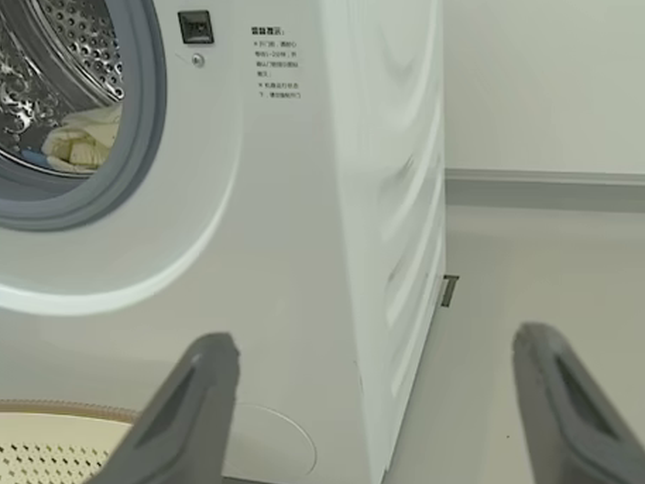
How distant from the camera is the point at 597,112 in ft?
3.542

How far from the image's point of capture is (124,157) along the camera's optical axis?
1.842 feet

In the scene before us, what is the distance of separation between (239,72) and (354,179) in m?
0.116

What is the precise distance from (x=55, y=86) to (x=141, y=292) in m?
0.326

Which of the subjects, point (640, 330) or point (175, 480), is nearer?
point (175, 480)

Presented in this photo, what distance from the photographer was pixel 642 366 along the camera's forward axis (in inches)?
32.91

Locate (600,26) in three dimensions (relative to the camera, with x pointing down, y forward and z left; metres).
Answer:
(-0.320, 1.016, -0.413)

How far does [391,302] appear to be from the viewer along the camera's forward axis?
671 mm

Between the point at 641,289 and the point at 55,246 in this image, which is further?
the point at 641,289

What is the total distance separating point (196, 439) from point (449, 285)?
96.1 centimetres

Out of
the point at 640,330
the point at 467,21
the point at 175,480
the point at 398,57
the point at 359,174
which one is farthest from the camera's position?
the point at 467,21

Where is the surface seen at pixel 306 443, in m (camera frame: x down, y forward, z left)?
(0.190, 0.656, 0.014)

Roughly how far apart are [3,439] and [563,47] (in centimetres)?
90.1

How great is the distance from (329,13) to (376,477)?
0.434 metres

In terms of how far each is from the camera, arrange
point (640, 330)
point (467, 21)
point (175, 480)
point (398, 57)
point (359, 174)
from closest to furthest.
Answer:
point (175, 480)
point (359, 174)
point (398, 57)
point (640, 330)
point (467, 21)

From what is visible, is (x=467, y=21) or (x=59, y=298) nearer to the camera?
(x=59, y=298)

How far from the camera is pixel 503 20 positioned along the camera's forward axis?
104.7 cm

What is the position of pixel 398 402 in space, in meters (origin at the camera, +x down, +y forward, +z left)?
(0.171, 0.736, -0.082)

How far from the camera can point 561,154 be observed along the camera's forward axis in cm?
112.9

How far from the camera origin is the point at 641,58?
3.358 ft

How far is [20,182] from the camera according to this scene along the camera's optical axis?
0.660 meters

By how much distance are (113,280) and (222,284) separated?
12.0 cm

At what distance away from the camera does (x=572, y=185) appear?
1.259 m
